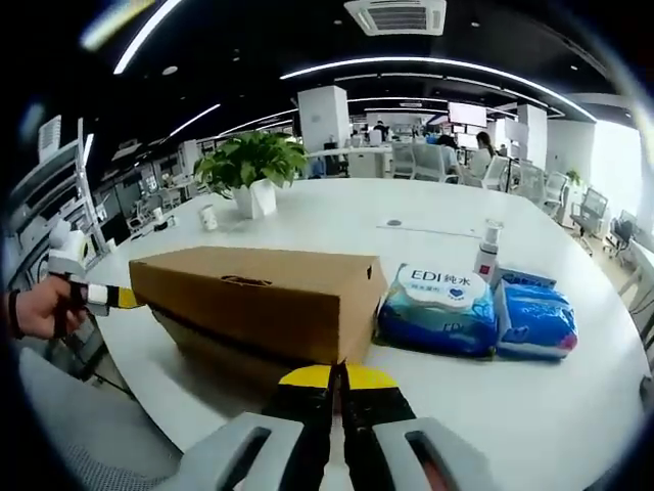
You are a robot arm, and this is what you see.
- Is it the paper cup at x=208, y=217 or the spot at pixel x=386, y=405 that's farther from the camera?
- The paper cup at x=208, y=217
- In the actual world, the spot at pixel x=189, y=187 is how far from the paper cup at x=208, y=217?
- 495.7 centimetres
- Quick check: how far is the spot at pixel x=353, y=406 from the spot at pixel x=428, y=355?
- 19.1 centimetres
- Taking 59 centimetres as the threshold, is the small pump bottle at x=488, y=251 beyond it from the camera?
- No
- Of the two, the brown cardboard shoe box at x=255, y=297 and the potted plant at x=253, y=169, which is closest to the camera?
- The brown cardboard shoe box
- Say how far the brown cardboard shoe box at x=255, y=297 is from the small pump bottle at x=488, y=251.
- 28.8 centimetres
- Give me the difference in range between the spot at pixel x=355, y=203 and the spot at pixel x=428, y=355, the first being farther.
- 48.4 centimetres
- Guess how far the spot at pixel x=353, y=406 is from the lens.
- 6.9 centimetres
